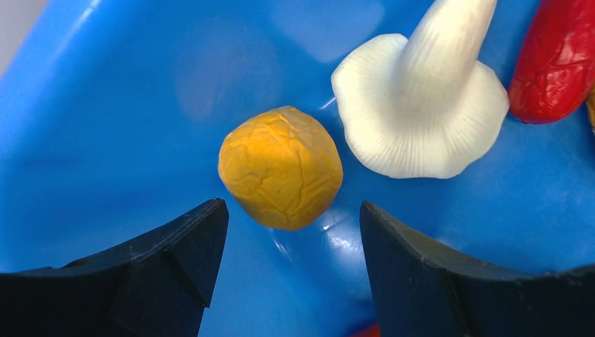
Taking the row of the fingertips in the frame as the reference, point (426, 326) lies below it.
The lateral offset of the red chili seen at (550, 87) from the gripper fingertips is 103 mm right.
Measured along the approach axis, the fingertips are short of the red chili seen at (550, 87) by 21 mm.
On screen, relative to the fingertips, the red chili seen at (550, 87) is higher.
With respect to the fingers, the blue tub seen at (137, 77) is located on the left.
